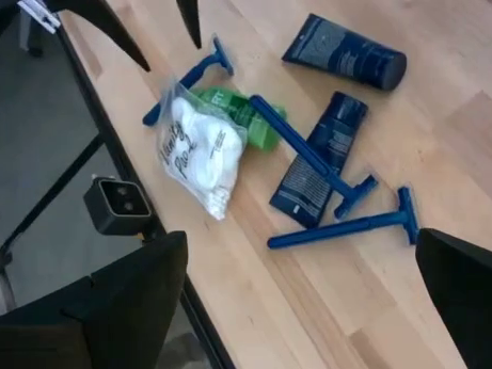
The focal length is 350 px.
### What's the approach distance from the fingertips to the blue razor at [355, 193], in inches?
~5.3 in.

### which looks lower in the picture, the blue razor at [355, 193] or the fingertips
The fingertips.

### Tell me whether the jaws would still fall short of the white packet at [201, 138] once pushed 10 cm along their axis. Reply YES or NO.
YES.

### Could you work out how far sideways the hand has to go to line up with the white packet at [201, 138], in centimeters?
Left 7.2 cm.

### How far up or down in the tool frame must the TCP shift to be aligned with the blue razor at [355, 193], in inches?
Down 1.3 in.

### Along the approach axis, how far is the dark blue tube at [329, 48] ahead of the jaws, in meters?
~0.192 m.

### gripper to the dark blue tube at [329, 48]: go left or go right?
Right.

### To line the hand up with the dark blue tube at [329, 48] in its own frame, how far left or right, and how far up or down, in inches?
Right 1.1 in; up 2.6 in.

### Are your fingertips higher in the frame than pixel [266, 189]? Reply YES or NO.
NO.

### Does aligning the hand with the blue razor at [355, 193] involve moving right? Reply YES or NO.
YES.

